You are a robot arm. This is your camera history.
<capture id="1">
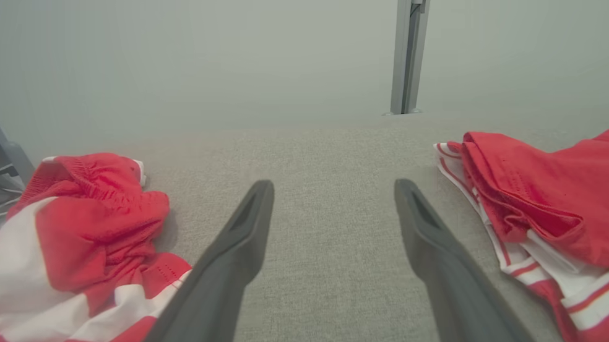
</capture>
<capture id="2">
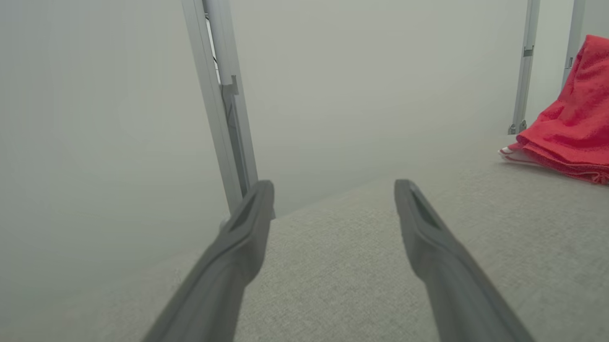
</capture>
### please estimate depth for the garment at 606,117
Close to 30.5 centimeters.

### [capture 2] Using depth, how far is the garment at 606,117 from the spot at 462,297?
About 40.9 centimeters apart.

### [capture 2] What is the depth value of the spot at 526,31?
Roughly 90.1 centimeters.

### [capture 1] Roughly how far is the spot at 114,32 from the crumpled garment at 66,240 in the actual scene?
About 63.3 centimeters.

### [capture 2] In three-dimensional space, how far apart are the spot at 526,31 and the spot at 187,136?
roughly 106.8 centimeters

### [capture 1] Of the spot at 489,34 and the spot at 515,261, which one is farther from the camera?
The more distant is the spot at 489,34.

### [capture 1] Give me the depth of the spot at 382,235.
Looks like 22.8 centimeters.

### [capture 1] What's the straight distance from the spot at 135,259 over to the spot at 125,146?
It's about 26.7 centimeters.

